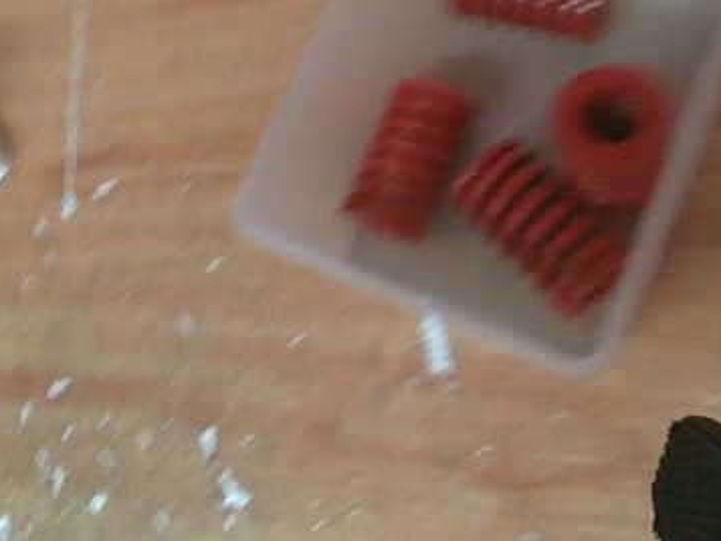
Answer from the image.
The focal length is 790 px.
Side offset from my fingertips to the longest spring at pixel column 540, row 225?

7.3 centimeters right

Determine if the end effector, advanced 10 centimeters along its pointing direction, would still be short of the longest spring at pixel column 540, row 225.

yes

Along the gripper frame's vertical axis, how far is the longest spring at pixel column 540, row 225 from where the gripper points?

4.1 centimeters down

